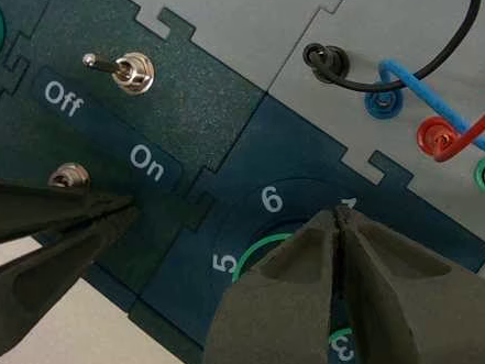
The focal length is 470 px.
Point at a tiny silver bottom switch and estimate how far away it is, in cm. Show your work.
Location: (68, 174)
Opposite edges: (50, 175), (89, 175)
Apparent size = 89 − 50 = 39 px
Actual size ≈ 1.6 cm
Distance = focal length × actual size / apparent size = 470 × 1.6 / 39 = 19.3 cm
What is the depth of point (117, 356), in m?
0.28
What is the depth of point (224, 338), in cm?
7.1
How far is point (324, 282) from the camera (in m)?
0.09
